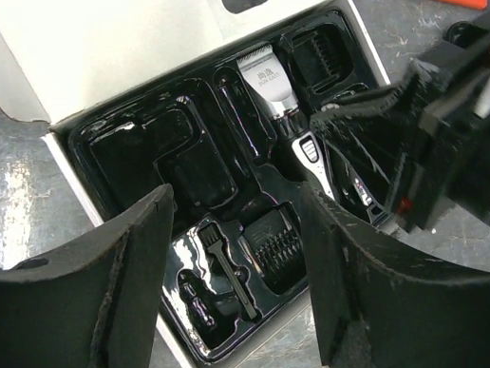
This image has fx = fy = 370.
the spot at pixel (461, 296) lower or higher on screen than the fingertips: lower
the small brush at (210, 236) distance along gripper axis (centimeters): 4
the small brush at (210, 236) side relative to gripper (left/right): left
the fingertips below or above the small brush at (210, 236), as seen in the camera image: above
